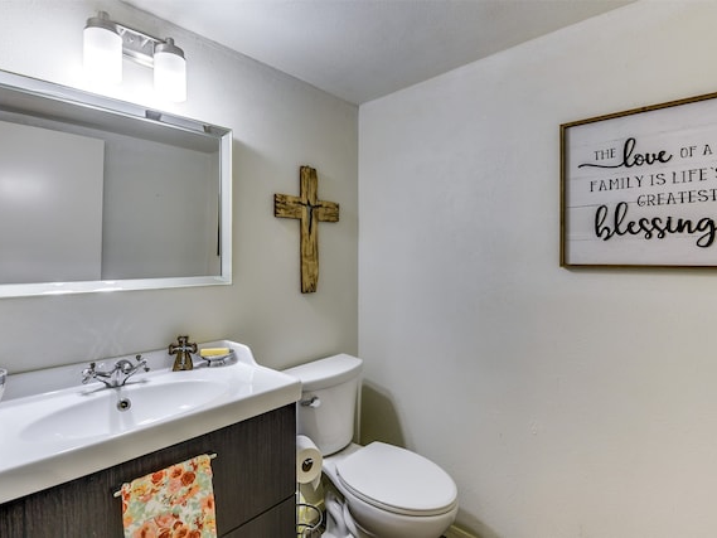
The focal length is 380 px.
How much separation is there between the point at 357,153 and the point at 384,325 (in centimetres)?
96

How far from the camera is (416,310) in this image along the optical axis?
1915 millimetres

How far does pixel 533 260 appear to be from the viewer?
1562 millimetres

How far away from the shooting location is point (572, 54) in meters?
1.45

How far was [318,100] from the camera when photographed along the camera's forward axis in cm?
190

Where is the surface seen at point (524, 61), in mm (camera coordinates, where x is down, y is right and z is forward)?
(-837, 667, 1561)

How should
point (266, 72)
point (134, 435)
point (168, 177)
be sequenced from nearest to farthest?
point (134, 435)
point (168, 177)
point (266, 72)

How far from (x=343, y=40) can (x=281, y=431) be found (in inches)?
56.7

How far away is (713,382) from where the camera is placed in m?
1.22

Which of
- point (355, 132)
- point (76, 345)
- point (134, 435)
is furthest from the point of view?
point (355, 132)

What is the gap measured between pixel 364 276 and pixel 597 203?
1.13 m

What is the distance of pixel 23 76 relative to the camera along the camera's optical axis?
105cm

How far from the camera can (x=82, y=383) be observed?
113 centimetres

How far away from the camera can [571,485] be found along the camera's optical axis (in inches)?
58.2

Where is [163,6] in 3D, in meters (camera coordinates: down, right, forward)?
(-0.88, -0.66, 1.26)

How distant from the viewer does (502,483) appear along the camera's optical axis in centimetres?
164

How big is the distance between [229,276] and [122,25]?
0.91 metres

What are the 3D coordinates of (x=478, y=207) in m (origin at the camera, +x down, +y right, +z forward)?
(-0.27, 0.53, 1.71)

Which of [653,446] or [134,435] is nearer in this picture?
[134,435]

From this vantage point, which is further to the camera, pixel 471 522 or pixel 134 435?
pixel 471 522

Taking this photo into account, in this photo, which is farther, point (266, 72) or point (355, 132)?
point (355, 132)

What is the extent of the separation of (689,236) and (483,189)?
2.34 ft

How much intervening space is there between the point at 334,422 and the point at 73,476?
41.5 inches
